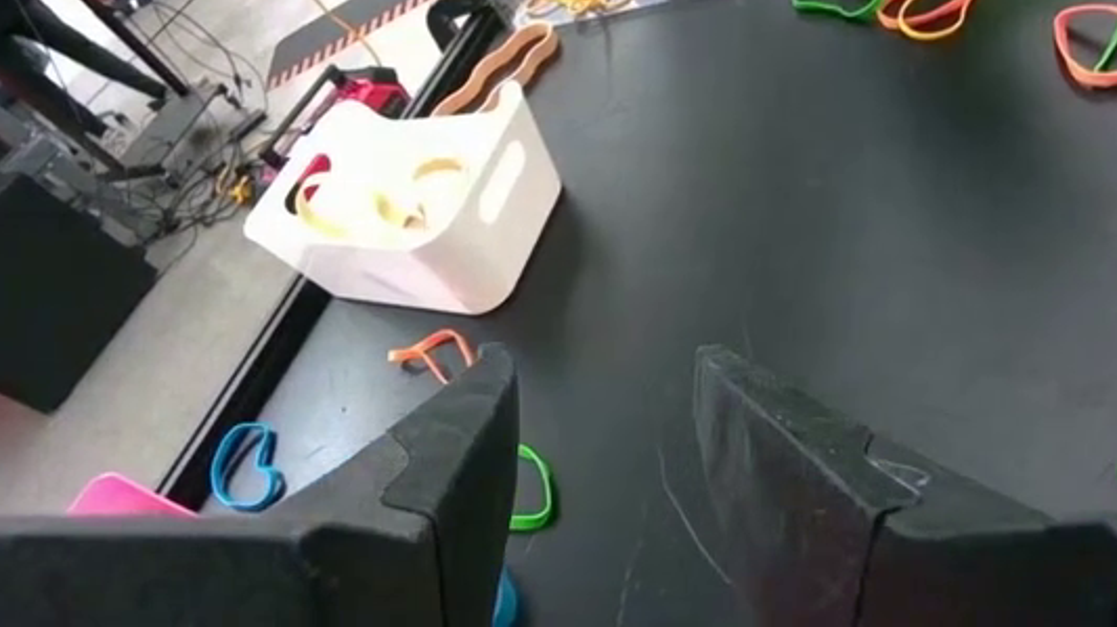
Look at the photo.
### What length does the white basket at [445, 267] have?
around 22.4 centimetres

